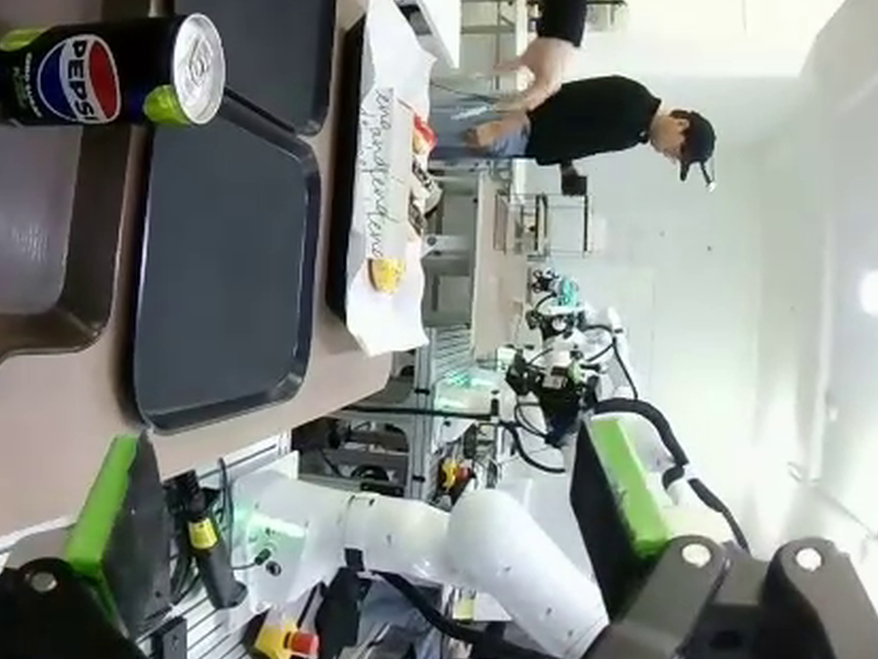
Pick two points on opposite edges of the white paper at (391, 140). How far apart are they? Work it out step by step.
True size ≈ 46.4 cm
Edges: (385, 352), (395, 8)
Size in pixels = sqrt((395 - 385)^2 + (352 - 8)^2) = 344 px
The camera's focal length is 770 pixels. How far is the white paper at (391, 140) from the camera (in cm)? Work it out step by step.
Distance = focal length * true size / size in pixels = 770 * 46.4 / 344 = 103.9 cm
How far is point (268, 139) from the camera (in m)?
0.718
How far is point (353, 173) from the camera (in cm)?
88.3
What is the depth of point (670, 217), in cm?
474.4
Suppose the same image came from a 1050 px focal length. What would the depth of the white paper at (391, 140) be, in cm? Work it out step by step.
Distance = focal length * true size / size in pixels = 1050 * 46.4 / 344 = 141.6 cm
